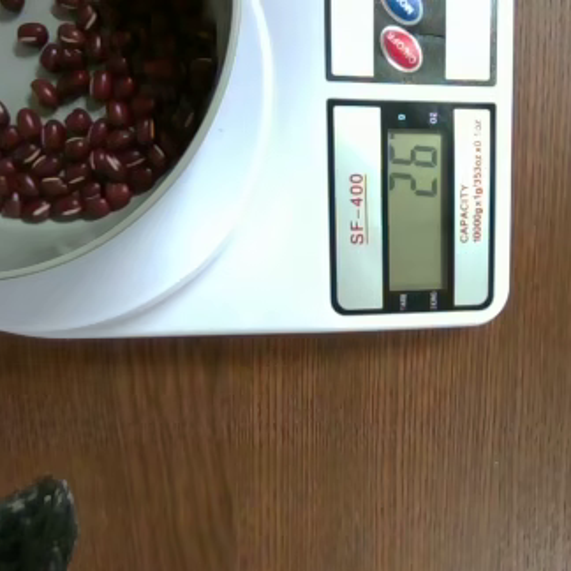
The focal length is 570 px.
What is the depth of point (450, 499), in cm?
22.3
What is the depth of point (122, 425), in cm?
21.3
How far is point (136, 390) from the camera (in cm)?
21.2
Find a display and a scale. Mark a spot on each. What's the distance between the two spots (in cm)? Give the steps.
Display: pixel (416, 258), depth ≈ 19.2 cm
Scale: pixel (323, 228), depth ≈ 18.5 cm
Offset in the image plane ≈ 3.2 cm
Depth offset = 19.2 - 18.5 = 0.7 cm
Straight-line distance = √(offset in the image plane² + depth offset²) = √(3.2² + 0.7²) = 3.3 cm
